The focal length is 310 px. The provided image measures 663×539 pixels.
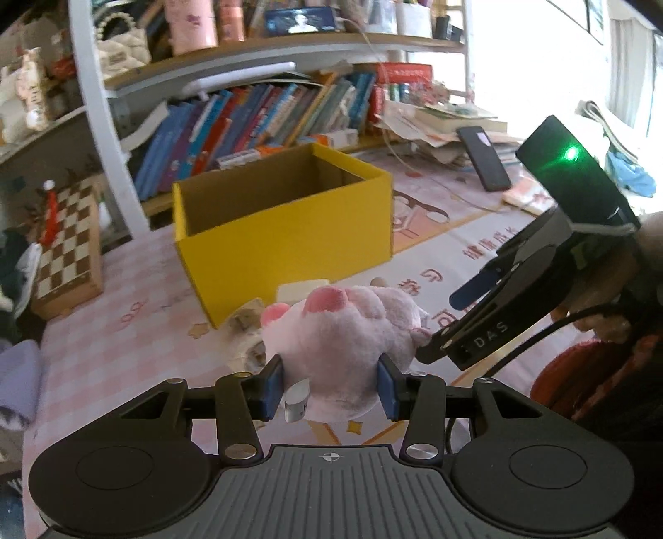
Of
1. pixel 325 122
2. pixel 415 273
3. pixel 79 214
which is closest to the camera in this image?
pixel 415 273

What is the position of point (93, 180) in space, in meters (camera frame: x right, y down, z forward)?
(-0.481, -0.212, 0.457)

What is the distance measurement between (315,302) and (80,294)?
45.7 cm

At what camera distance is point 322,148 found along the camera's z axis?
0.443 metres

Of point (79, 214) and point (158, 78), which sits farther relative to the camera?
point (158, 78)

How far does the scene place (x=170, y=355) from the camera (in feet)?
0.994

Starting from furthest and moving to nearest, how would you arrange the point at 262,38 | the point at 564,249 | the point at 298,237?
the point at 262,38 → the point at 298,237 → the point at 564,249

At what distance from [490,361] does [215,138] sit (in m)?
0.648

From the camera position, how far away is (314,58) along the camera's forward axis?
681 mm

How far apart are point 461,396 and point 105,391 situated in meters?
0.354

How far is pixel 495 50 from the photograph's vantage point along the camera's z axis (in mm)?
788

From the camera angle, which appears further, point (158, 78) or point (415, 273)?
point (158, 78)

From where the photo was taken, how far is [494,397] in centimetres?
8.2

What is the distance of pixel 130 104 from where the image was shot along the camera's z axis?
1.881 ft

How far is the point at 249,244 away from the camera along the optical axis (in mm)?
288

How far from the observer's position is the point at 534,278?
132mm

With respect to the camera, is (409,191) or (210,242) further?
(409,191)

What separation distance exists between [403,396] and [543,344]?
0.261 m

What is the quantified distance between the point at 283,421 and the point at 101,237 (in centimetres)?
59.1

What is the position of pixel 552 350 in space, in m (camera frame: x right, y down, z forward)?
(0.229, 0.068, 0.259)

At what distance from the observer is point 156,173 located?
1.840 ft

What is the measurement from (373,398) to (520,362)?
203 millimetres

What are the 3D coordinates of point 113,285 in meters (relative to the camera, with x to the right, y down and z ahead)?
(-0.359, -0.002, 0.416)
